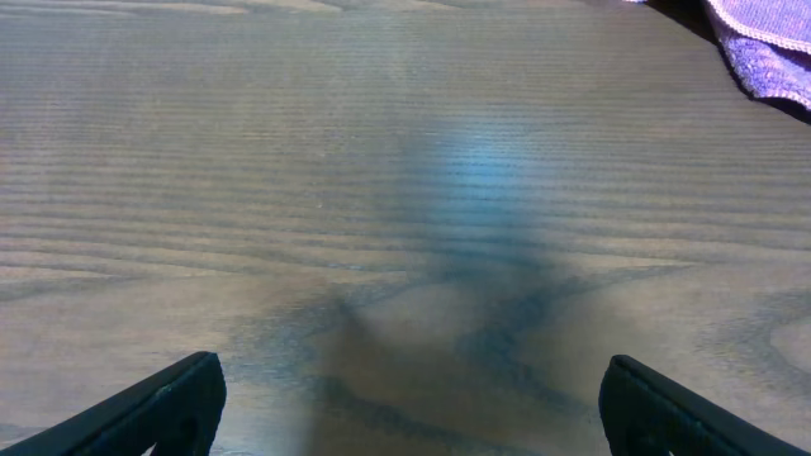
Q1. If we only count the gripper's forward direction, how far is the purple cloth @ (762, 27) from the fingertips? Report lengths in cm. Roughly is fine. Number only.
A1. 18

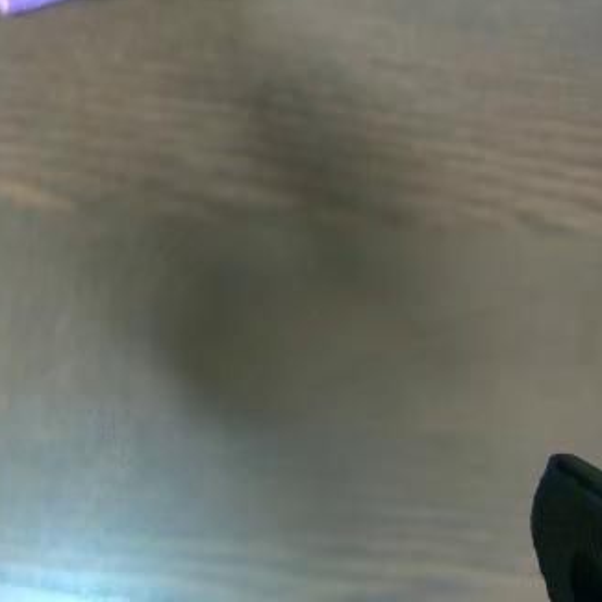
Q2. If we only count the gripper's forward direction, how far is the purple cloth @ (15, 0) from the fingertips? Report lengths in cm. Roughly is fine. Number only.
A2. 29

